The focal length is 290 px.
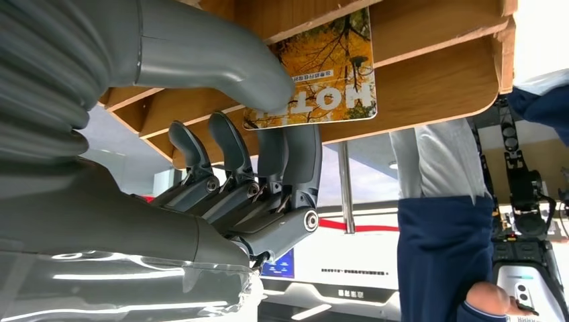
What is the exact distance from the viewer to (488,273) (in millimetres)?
823

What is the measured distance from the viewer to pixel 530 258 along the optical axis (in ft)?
3.647

